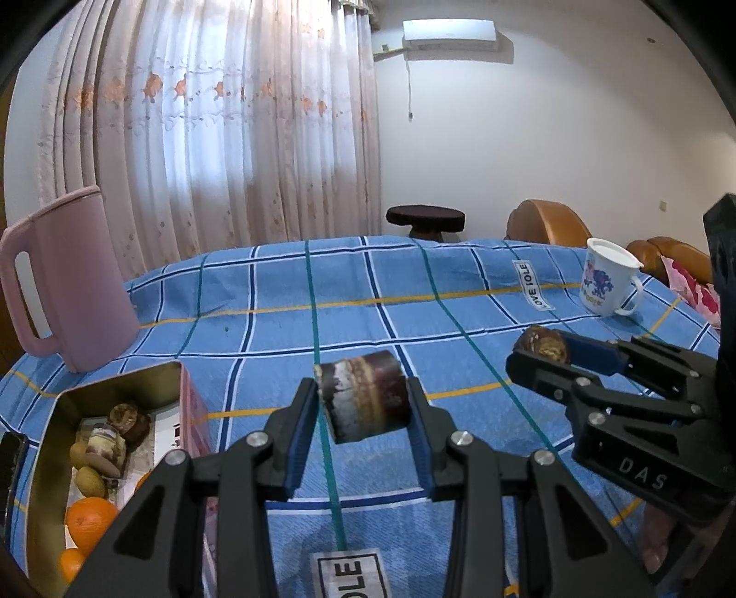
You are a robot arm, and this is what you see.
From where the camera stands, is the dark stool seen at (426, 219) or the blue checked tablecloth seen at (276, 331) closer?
The blue checked tablecloth is closer.
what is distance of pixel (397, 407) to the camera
Close to 9.6 centimeters.
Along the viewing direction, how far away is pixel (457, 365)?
I'd estimate 24.1 centimeters.
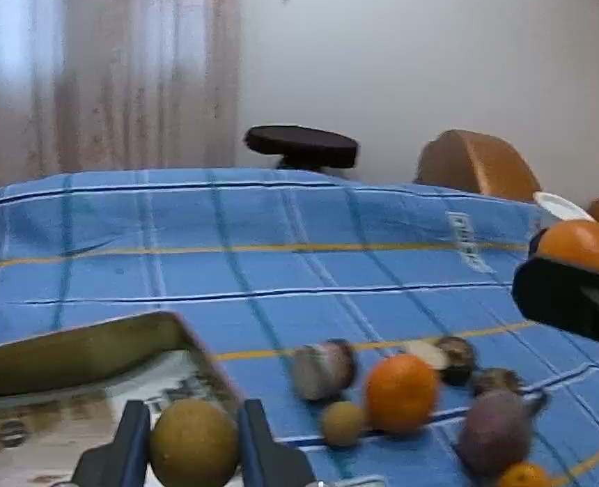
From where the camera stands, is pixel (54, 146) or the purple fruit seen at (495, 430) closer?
The purple fruit seen at (495, 430) is closer.
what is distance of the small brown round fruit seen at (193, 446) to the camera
Close to 9.6 centimeters.
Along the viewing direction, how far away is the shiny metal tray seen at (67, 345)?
I'd estimate 20.5 centimeters.
